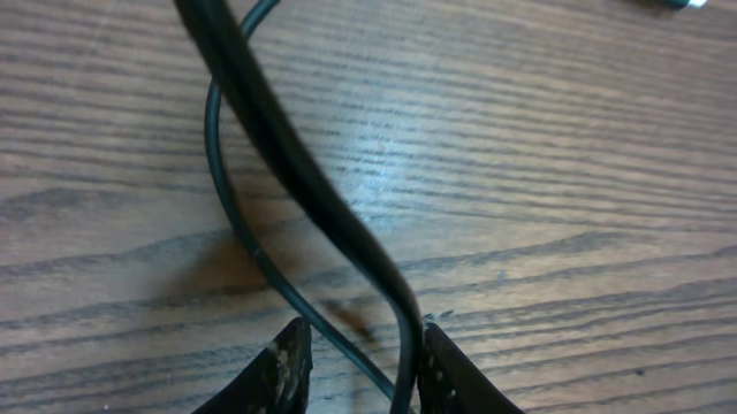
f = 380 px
Taking depth into account, what's the distance between the surface at (268,41) and the surface at (546,168)?
A) 16.5 cm B) 10.8 cm
B
depth of the surface at (537,175)
A) 13.9 cm B) 6.7 cm
A
Can you tell how far the surface at (546,168) is from the camera?
A) 14.0 cm B) 28.6 cm
A
Is the surface at (51,79) in excess of 5 cm from the lens?
A) No B) Yes
B
Tell me the distance from the viewpoint to the surface at (268,41).
A) 12.0 cm B) 5.6 cm C) 2.7 cm
A
At what distance from the camera does the surface at (287,69) appear?
A) 2.6 cm B) 12.1 cm C) 5.6 cm
B
For this image, is the surface at (272,217) less than 8.4 cm away from the camera?
A) No B) Yes
A
